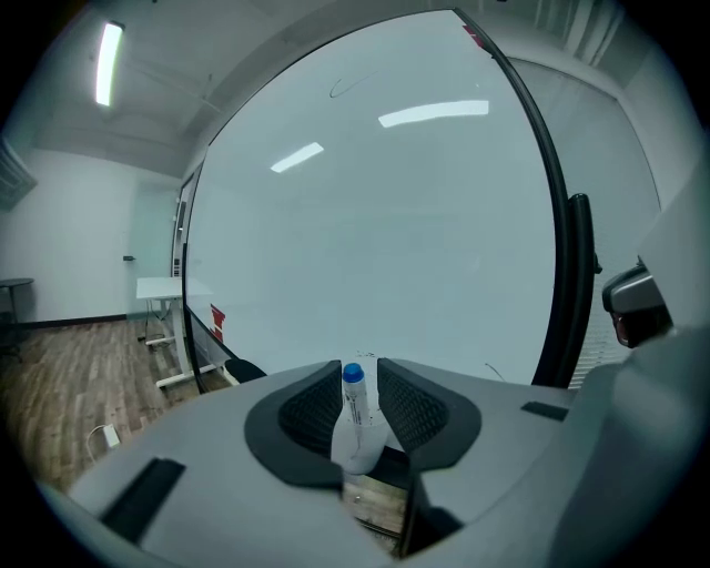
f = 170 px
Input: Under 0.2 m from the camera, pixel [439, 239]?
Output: Yes
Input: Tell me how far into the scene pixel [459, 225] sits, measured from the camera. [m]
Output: 0.135 m
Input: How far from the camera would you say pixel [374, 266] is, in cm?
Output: 17.5 cm
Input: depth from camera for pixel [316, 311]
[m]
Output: 0.213 m
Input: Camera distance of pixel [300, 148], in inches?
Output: 8.9 in
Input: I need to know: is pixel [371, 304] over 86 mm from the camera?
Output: Yes
